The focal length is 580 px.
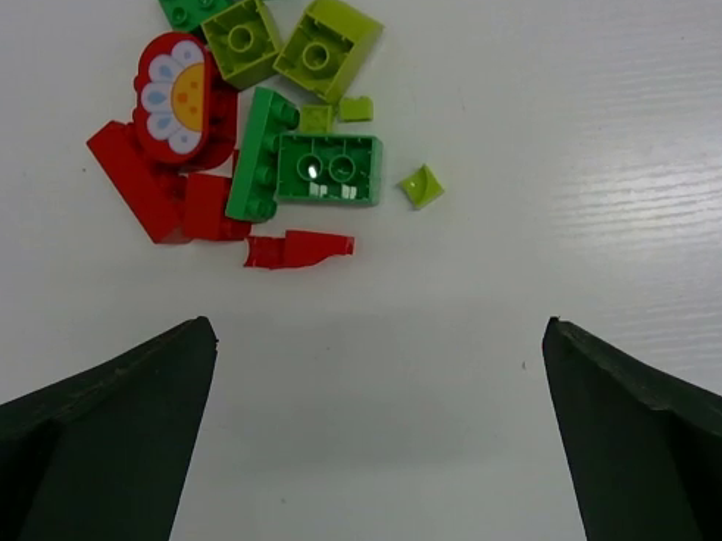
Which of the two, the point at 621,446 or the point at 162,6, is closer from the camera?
the point at 621,446

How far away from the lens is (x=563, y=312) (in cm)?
27.3

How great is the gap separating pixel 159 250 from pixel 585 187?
0.740ft

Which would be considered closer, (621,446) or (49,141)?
(621,446)

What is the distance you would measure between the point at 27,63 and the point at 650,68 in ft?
1.099

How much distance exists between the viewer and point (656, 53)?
0.257 meters

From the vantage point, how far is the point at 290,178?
28.2 centimetres

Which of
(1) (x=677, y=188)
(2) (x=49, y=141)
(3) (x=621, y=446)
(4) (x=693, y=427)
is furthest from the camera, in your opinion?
(2) (x=49, y=141)

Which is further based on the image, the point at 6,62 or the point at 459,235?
the point at 6,62

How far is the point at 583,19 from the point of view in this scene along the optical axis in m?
0.264

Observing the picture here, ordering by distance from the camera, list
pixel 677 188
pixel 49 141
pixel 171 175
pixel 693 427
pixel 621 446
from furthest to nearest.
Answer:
1. pixel 49 141
2. pixel 171 175
3. pixel 677 188
4. pixel 621 446
5. pixel 693 427

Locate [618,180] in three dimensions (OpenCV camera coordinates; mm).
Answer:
(122, -43, 264)

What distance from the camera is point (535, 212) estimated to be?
27.4 centimetres

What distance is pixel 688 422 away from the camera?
7.6cm

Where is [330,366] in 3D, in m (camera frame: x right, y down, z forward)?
(-0.016, 0.050, 0.302)

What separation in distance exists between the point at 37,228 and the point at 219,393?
0.468 ft

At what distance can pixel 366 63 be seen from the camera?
11.42 inches

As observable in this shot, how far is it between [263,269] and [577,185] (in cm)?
16.4

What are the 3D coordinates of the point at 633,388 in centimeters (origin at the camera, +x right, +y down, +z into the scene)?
(4.5, 2.0, 9.2)

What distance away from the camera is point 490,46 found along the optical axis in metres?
0.275

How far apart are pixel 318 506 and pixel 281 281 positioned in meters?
0.120

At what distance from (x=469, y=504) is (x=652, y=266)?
14.8 cm

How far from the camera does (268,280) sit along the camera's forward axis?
308 mm
